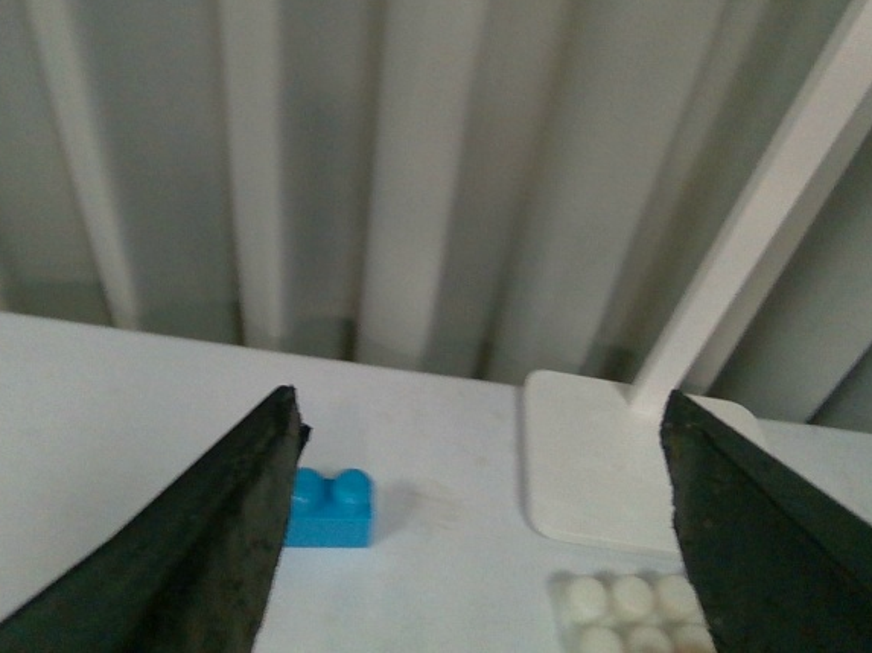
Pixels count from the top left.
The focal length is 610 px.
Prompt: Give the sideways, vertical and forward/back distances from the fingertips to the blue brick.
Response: left 2.6 inches, then down 10.2 inches, then forward 8.0 inches

